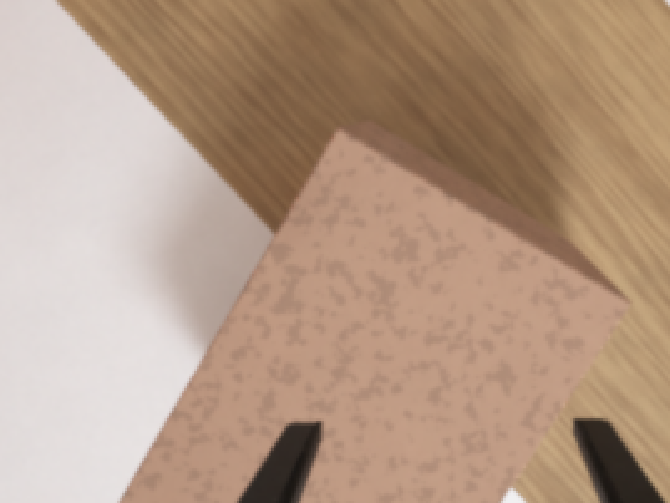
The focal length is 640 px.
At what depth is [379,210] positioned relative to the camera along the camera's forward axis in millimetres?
196

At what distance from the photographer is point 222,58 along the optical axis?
0.290 m

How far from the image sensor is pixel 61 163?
31.3cm

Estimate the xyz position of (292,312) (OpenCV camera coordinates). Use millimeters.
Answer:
(-12, 18, 208)

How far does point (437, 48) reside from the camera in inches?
10.80

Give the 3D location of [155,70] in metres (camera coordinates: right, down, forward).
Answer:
(-0.079, -0.082, 0.296)

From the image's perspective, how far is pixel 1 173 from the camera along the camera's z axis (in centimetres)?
31.8

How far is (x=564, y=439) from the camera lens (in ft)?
1.002

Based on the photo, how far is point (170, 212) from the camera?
0.310m

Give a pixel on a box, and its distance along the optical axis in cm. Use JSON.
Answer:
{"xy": [389, 374], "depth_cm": 20.7}

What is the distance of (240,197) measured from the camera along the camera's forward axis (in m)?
0.303
